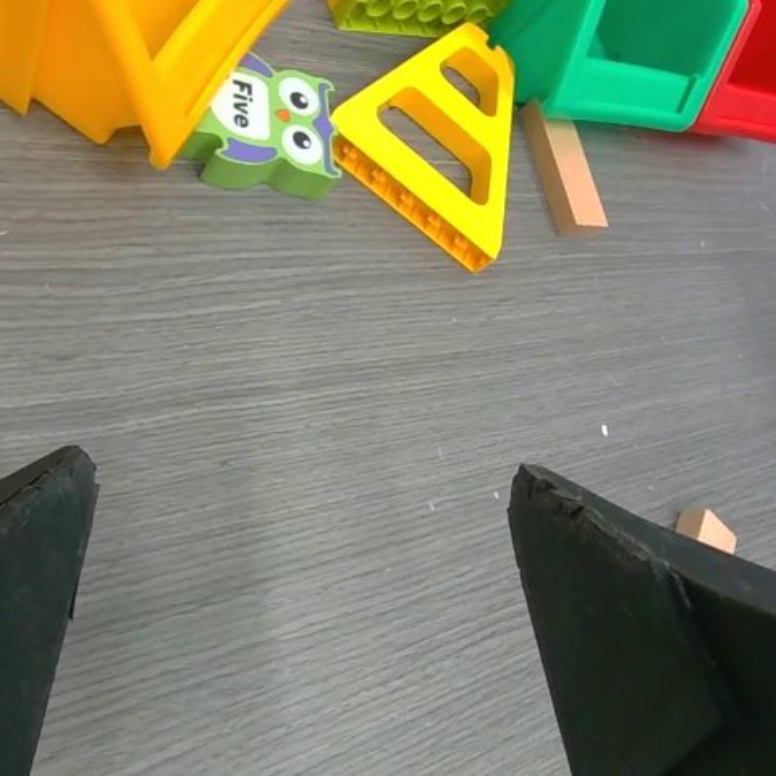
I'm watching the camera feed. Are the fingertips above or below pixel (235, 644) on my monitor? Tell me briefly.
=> In the shot, the fingertips are above pixel (235, 644).
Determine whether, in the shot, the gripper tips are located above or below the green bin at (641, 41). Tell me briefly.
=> In the shot, the gripper tips are below the green bin at (641, 41).
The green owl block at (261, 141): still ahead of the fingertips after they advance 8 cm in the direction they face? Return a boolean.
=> True
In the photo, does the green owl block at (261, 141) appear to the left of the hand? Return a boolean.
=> True
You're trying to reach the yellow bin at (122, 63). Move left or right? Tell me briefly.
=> left
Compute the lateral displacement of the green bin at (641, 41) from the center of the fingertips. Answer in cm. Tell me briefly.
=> Maybe 19.8 cm to the right.
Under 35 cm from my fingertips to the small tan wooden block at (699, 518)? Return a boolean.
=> True
